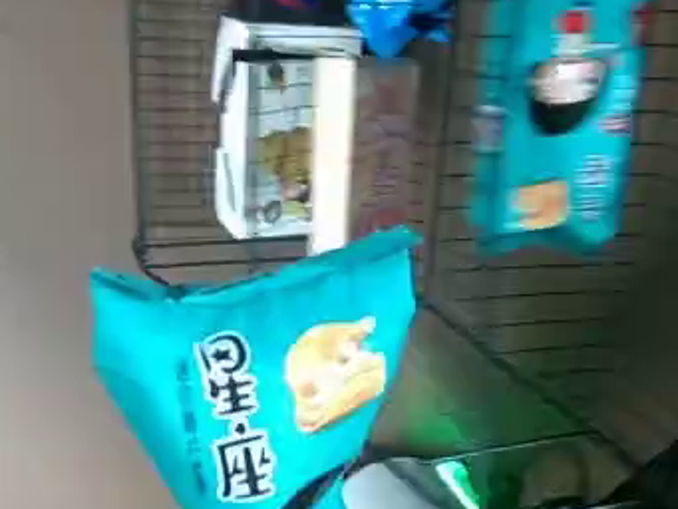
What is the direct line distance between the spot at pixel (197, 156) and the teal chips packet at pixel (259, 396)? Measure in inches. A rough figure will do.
20
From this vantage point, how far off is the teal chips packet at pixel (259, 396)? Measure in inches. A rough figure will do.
5
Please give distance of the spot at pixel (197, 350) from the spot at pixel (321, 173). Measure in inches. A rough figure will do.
13
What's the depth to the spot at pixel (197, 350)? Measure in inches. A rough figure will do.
5
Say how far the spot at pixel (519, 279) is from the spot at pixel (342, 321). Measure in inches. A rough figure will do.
25
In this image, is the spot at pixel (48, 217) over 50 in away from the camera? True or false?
false
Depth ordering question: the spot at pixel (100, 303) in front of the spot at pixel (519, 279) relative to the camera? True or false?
true
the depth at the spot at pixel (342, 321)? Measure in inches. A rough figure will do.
5
